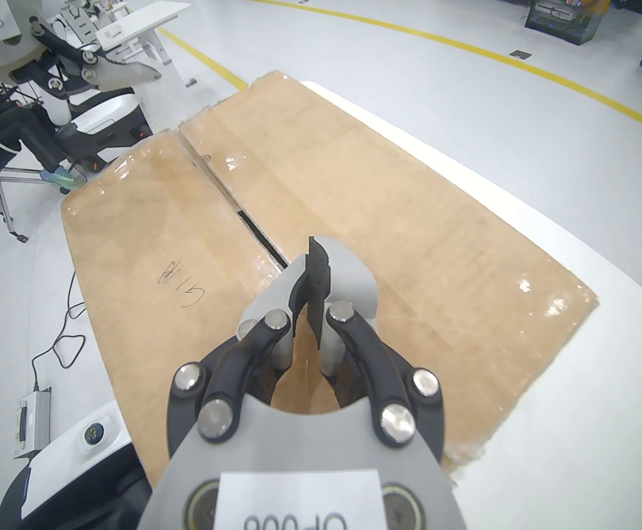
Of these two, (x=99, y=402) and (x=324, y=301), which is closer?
(x=324, y=301)

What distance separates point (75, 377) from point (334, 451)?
4.816 ft

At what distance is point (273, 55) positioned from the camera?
2125 millimetres

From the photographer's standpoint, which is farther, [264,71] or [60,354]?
[264,71]

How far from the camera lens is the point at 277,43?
2249 millimetres

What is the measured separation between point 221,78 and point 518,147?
231.8 cm

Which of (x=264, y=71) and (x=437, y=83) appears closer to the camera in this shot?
(x=437, y=83)

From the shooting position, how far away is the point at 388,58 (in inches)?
68.93

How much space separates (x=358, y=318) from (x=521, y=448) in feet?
0.886

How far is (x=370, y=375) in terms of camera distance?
2.66 inches

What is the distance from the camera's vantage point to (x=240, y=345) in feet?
0.251

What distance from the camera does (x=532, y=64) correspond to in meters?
1.425

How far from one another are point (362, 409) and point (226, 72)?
2806 millimetres

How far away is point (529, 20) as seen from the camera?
1638 mm

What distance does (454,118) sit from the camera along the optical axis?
1315mm

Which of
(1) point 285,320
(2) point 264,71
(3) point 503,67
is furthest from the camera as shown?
(2) point 264,71

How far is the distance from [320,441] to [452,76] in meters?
2.157

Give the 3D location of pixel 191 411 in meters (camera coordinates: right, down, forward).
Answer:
(-0.031, 0.040, 0.063)

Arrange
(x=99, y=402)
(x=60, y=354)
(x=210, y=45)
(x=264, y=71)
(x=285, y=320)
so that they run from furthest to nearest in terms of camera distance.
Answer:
1. (x=210, y=45)
2. (x=264, y=71)
3. (x=60, y=354)
4. (x=99, y=402)
5. (x=285, y=320)

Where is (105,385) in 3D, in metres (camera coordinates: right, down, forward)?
(-0.838, 0.524, 0.957)

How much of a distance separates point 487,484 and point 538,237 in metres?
0.289

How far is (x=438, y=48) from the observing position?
5.584 ft

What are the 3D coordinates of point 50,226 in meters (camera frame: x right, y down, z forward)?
(-1.756, -0.221, 1.558)
